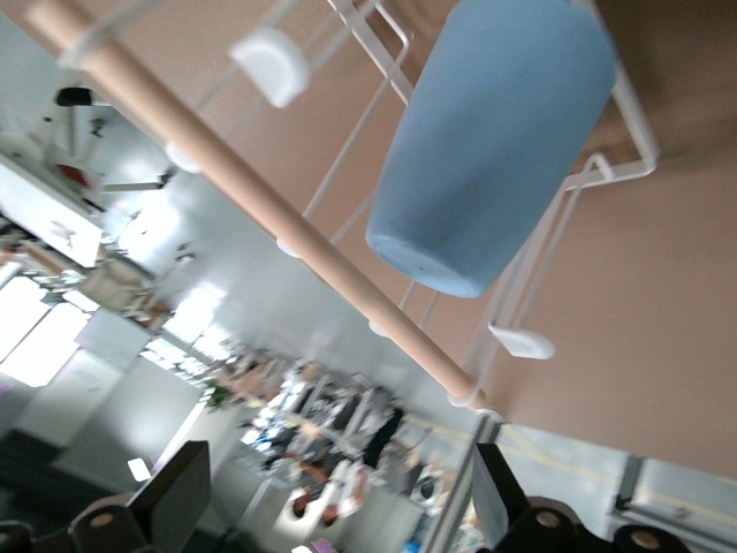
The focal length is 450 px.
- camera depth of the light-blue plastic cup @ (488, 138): 16.3 cm
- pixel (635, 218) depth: 30.8 cm
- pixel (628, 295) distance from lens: 38.1 cm
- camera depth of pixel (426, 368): 23.1 cm
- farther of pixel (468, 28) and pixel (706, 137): Pixel (706, 137)
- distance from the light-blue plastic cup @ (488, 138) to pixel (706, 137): 15.7 cm
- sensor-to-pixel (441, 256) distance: 15.5 cm
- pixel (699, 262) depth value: 31.2 cm
